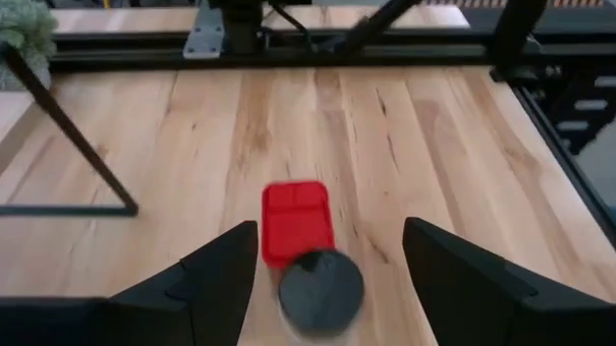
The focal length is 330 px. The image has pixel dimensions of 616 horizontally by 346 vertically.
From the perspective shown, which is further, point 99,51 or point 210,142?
point 99,51

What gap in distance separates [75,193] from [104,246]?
0.08 metres

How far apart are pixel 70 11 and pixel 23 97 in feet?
1.60

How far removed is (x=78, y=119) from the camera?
1.319ft

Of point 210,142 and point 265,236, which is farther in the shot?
point 210,142

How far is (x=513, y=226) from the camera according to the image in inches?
12.36

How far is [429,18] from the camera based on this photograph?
0.55 metres

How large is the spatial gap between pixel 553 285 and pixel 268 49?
46.3 cm

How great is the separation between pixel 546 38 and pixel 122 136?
1.980ft

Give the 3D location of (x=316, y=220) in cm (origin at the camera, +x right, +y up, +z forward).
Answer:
(0.5, -3.2, 22.4)

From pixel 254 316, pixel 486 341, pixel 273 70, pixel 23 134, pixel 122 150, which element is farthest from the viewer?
pixel 273 70

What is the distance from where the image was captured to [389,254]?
0.30 meters

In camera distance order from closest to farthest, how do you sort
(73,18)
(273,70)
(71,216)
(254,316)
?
(254,316), (71,216), (273,70), (73,18)

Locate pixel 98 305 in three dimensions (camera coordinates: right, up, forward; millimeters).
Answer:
(-24, -15, 37)

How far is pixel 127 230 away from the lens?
30.8cm

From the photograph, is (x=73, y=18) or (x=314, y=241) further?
(x=73, y=18)

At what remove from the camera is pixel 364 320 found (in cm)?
26.0

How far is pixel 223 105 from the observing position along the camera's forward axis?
42.0 cm

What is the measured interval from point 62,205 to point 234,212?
0.575 feet

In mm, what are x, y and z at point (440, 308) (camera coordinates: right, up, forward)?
(34, -35, 83)

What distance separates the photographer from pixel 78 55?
46.1 cm

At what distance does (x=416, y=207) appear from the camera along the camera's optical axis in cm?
32.8
